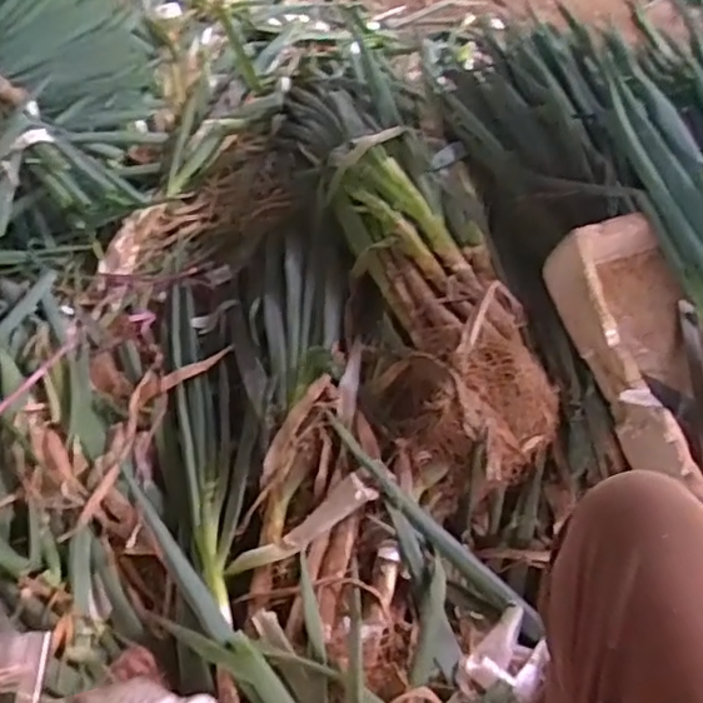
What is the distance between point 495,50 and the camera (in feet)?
3.530

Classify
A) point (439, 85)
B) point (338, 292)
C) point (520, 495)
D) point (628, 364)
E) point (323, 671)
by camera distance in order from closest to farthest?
1. point (323, 671)
2. point (628, 364)
3. point (520, 495)
4. point (338, 292)
5. point (439, 85)

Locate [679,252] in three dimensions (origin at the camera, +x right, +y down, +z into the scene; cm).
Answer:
(35.5, -10.8, 79.9)

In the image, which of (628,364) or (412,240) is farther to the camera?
(412,240)

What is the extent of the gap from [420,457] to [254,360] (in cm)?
28.1

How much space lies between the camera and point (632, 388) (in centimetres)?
82.2

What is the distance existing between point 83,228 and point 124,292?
138 mm

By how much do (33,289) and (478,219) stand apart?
679mm

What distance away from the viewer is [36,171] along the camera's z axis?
1148 millimetres

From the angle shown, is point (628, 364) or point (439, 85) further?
point (439, 85)

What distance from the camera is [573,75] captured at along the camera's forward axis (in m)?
0.971

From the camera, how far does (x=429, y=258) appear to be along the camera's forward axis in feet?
3.161

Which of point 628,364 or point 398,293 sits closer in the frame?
point 628,364

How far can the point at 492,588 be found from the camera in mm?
835

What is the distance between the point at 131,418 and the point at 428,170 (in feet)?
1.741

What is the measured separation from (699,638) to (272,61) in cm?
116.4

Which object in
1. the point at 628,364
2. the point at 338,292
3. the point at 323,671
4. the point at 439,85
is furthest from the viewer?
the point at 439,85

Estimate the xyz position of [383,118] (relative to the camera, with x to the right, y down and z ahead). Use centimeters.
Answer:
(4.8, -35.4, 112.0)

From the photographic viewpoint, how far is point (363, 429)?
91.9 centimetres

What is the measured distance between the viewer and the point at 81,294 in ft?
3.756

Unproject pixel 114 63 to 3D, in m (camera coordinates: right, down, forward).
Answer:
(-0.391, -0.475, 1.218)

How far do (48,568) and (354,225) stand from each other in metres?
0.606

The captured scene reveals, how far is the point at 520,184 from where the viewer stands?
39.82 inches
